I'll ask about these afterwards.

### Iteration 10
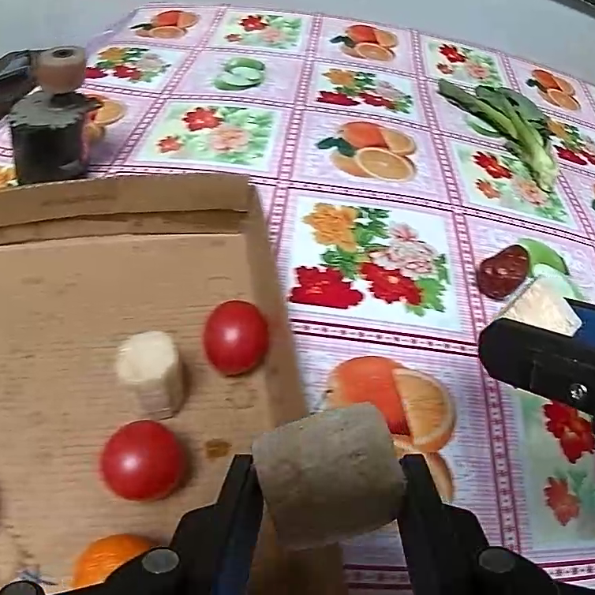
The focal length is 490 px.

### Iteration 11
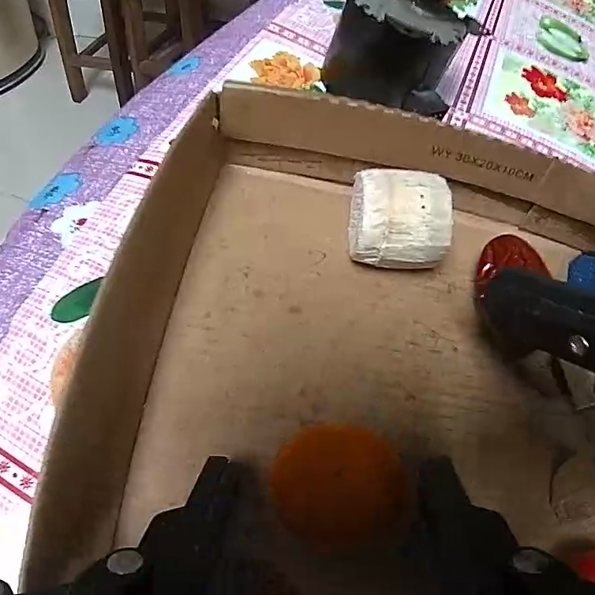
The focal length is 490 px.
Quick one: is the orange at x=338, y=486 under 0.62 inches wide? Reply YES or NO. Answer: NO.
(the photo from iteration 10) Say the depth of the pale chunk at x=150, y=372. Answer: Close to 7.1 inches.
